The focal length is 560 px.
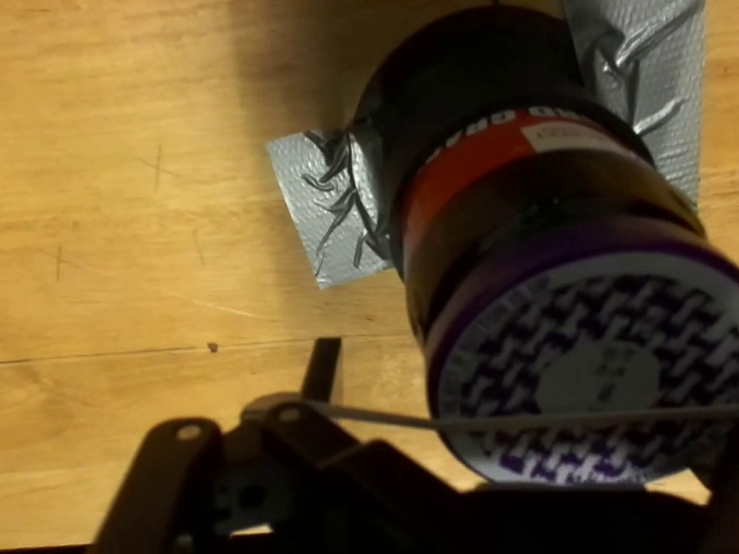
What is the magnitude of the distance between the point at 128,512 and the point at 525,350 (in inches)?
2.81

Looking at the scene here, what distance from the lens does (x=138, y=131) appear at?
0.22m

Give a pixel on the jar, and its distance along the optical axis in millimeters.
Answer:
(466, 173), 131 millimeters

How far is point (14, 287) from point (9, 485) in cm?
14.6

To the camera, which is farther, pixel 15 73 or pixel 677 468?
pixel 15 73

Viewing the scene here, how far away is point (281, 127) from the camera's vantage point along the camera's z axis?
22.1 cm

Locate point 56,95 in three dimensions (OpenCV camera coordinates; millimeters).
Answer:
(-117, -68, 216)

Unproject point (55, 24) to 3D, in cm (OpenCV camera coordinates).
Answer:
(-11.0, -8.9, 20.3)

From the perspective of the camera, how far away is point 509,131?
0.448 feet

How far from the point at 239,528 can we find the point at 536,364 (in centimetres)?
6.7

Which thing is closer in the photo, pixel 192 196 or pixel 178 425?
pixel 178 425

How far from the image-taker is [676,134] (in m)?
0.22

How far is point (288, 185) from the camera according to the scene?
23.3cm

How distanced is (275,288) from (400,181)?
0.388 ft

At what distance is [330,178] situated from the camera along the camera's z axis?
231 millimetres

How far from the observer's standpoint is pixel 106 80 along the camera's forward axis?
213 mm

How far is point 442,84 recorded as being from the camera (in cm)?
17.9

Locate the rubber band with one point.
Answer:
[577,416]
